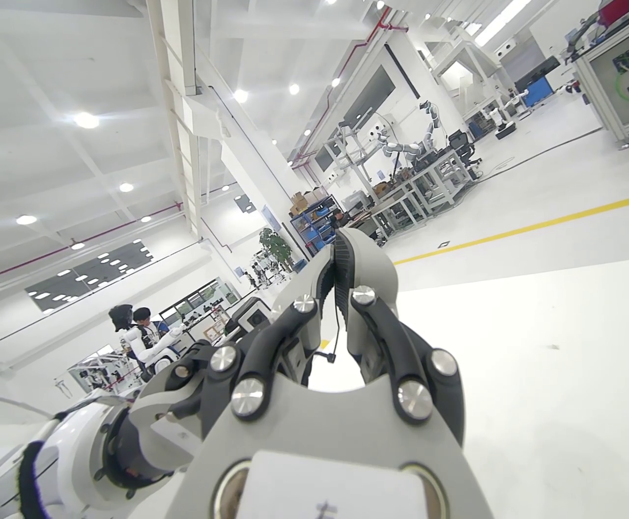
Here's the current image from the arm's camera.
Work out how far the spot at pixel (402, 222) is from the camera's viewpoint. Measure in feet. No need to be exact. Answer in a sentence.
Its depth is about 15 ft.
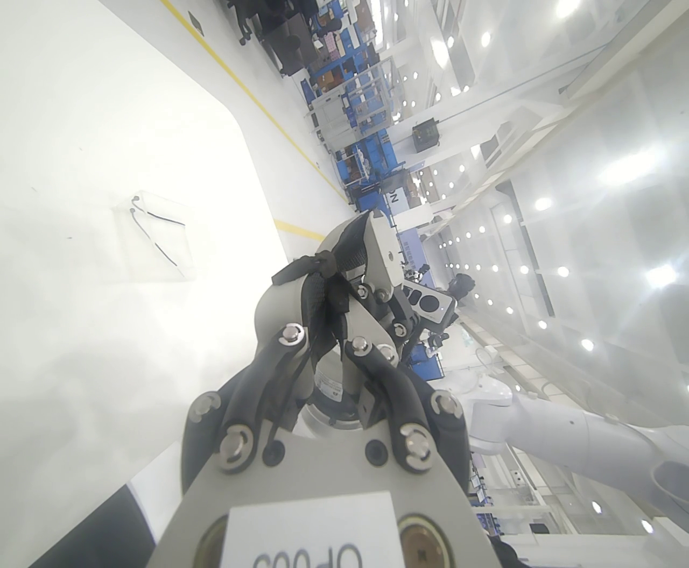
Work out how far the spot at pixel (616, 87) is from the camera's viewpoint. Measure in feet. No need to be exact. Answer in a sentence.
Its depth is about 17 ft.
